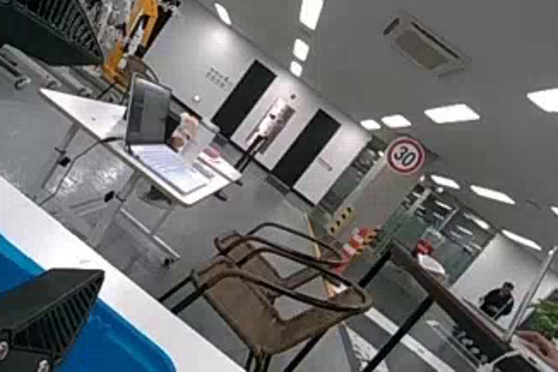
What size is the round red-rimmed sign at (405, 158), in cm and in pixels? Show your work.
Real size ≈ 45.1 cm
Edges: (405, 138), (405, 174)
Size in the image = 174 − 138 = 36 px
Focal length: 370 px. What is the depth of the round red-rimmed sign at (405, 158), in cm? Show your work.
Depth = focal length × real size ÷ size in the image = 370 × 45.1 ÷ 36 = 463.5 cm
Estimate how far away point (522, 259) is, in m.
8.939
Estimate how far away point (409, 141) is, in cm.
463.6
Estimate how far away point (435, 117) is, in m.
5.483
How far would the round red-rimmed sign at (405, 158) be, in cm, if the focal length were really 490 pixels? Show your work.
Depth = focal length × real size ÷ size in the image = 490 × 45.1 ÷ 36 = 613.9 cm
